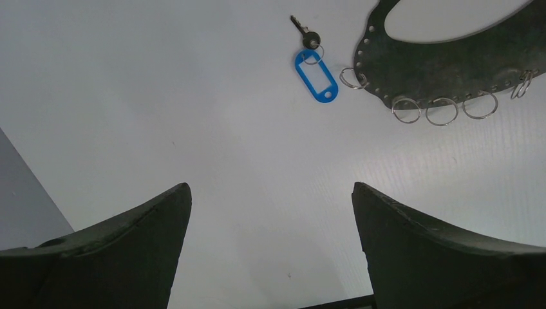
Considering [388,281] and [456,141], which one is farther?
[456,141]

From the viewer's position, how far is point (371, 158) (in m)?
0.256

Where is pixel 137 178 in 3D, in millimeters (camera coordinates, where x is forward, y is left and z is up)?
(298, 148, -25)

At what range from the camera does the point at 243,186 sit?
28.3 centimetres

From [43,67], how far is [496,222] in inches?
18.21

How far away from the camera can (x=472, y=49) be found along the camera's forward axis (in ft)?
0.703

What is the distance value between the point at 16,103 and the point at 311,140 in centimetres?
30.8

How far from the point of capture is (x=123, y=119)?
27.6cm

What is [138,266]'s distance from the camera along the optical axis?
3.59 inches

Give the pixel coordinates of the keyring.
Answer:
(442, 123)

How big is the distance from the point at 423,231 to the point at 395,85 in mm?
178

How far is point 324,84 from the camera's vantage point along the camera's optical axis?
238mm

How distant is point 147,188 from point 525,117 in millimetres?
360

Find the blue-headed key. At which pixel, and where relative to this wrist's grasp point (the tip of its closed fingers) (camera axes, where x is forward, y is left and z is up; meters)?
(314,73), offset (0.087, -0.036, 0.088)

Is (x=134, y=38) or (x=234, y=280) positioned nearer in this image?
(x=134, y=38)

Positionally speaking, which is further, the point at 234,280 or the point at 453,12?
the point at 234,280

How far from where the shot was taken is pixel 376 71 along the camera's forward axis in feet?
0.752

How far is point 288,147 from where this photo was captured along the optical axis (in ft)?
0.862

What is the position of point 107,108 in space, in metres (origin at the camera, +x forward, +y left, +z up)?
(0.274, 0.167, 0.047)
